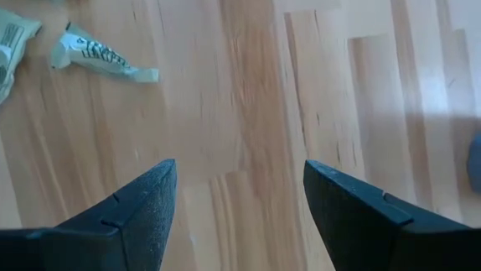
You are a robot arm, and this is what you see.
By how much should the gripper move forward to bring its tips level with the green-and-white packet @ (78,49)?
around 5 centimeters
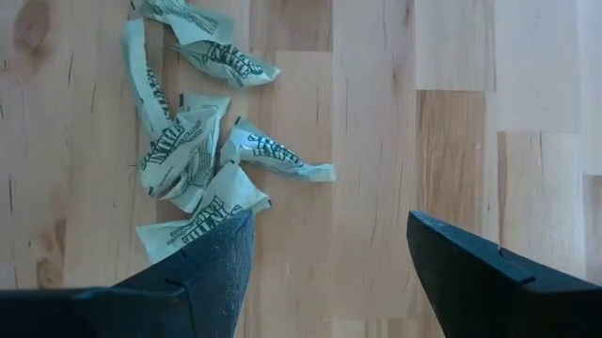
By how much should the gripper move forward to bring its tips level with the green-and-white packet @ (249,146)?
around 4 centimeters
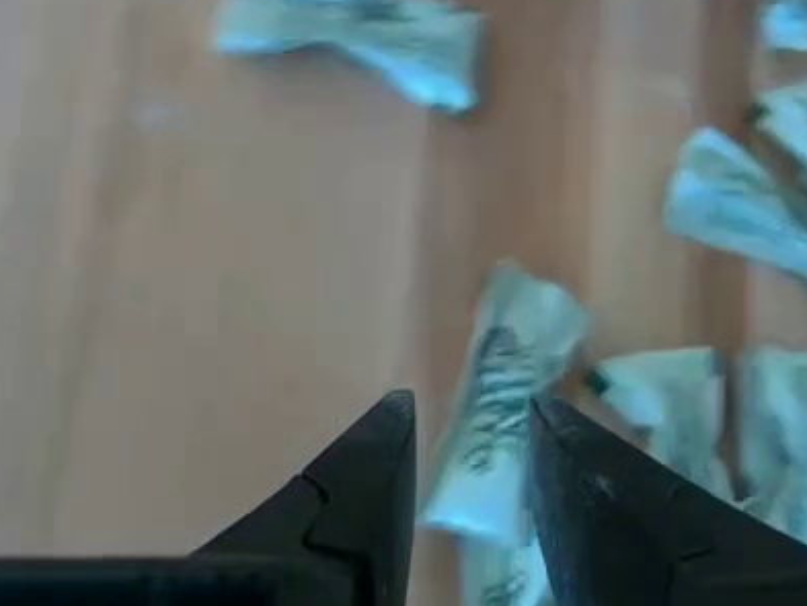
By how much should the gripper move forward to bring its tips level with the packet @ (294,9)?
around 7 centimeters
